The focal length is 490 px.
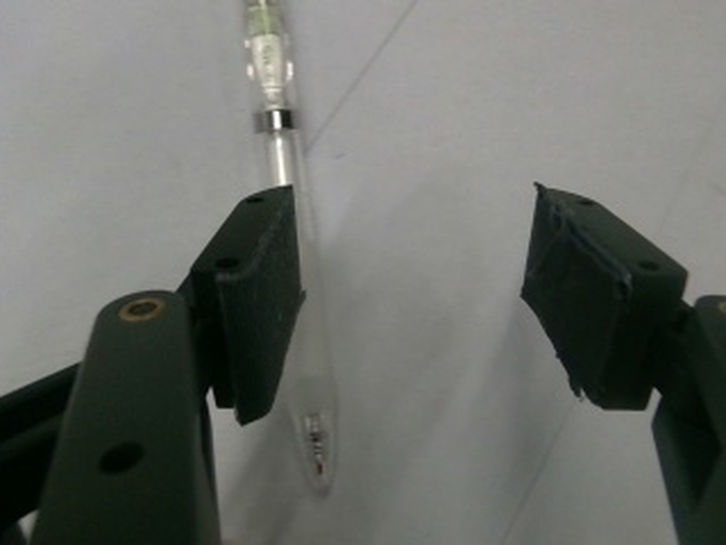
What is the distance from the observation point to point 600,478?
11.6cm

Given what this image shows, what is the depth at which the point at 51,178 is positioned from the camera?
13.1cm

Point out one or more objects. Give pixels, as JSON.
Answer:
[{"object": "clear pen", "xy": [282, 171]}]

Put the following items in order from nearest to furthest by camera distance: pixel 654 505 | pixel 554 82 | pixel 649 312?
1. pixel 649 312
2. pixel 654 505
3. pixel 554 82

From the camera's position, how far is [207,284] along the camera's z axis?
7.8cm

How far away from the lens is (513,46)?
0.141 m

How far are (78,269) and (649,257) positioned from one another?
5.00 inches

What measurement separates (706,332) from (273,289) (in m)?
0.068

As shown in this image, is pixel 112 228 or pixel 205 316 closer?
pixel 205 316

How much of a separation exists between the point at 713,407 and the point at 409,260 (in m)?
0.077

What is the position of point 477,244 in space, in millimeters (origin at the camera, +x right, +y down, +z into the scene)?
(30, -7, 128)

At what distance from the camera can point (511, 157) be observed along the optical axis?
13.3 cm

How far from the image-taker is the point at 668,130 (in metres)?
0.136

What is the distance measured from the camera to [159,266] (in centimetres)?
12.6

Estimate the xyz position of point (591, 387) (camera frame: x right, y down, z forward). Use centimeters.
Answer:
(4.0, 2.0, 8.4)

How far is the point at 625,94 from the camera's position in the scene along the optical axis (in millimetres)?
138

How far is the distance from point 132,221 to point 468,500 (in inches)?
4.26
